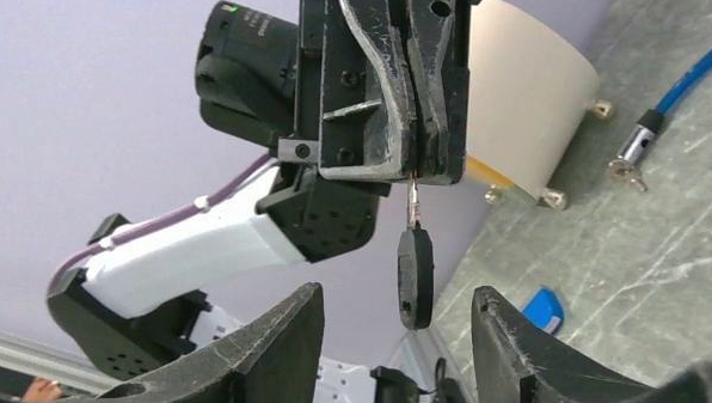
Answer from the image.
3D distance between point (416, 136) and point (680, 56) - 554 mm
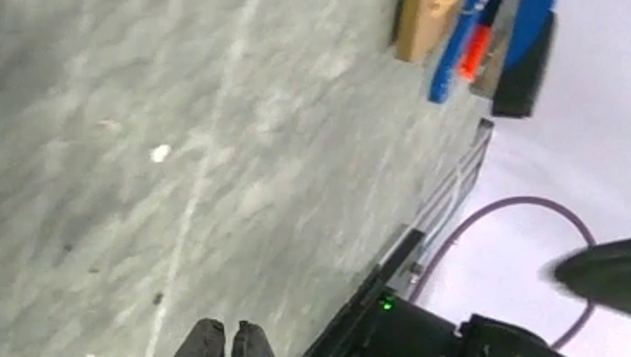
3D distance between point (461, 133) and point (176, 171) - 439 mm
